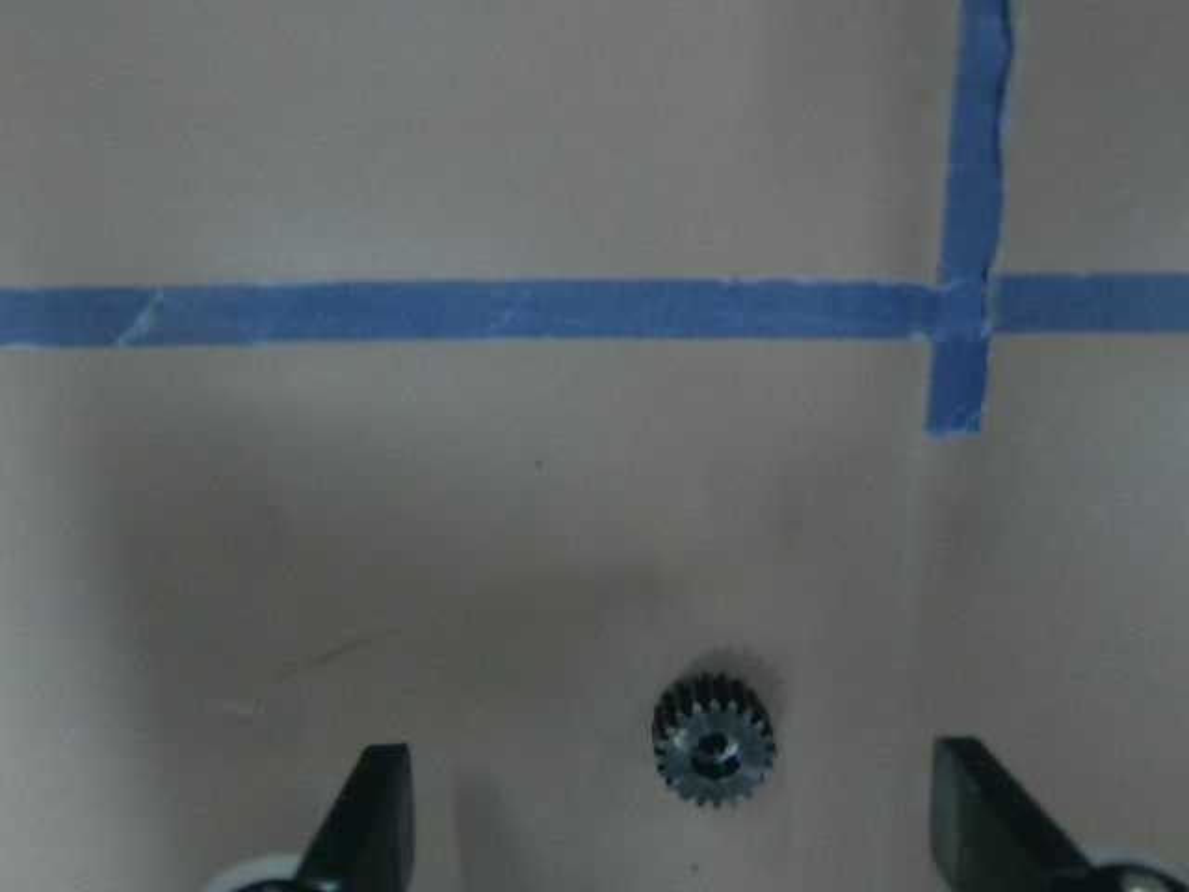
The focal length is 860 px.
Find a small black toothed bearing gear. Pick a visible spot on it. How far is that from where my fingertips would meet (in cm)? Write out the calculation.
Where the fingertips would meet: at (666, 758), depth ≈ 16.0 cm
Small black toothed bearing gear: at (712, 725), depth ≈ 15.6 cm
Forward = object depth − fingertip depth = 15.6 − 16.0 = -0.4 cm
Right of the fingertips ≈ 0.8 cm
Down from the fingertips ≈ -0.7 cm
Straight-line distance = √(forward² + right² + down²) = √((-0.4)² + 0.8² + (-0.7)²) = 1.1 cm
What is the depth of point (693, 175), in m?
0.142
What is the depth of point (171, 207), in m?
0.143
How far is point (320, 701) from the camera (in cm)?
16.3
